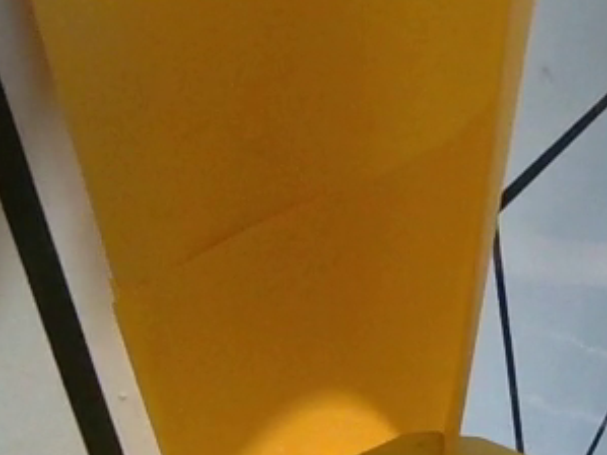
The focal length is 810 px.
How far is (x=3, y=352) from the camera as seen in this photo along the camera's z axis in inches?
3.28

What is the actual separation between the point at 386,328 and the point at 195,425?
2.6cm

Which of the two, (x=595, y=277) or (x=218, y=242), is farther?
(x=595, y=277)

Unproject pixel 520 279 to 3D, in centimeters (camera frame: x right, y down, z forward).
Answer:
(5.1, 1.2, 18.4)

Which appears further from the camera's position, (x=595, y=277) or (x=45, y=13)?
(x=595, y=277)

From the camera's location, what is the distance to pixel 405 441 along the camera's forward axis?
0.290 feet

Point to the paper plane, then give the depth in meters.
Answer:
(285, 59), 0.099 meters

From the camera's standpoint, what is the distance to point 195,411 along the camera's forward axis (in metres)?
0.099

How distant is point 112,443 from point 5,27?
0.046m

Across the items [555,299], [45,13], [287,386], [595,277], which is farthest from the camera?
[595,277]

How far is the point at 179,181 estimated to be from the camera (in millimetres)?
93

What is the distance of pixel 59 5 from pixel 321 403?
0.186 feet

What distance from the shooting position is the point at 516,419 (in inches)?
7.42

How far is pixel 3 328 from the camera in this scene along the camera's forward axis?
8.3 cm

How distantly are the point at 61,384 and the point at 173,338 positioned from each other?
1.3 centimetres

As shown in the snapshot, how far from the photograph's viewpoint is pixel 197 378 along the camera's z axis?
9.8 cm

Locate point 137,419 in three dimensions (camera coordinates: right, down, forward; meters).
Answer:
(-0.019, 0.022, 0.098)

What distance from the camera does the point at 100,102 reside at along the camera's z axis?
87 mm
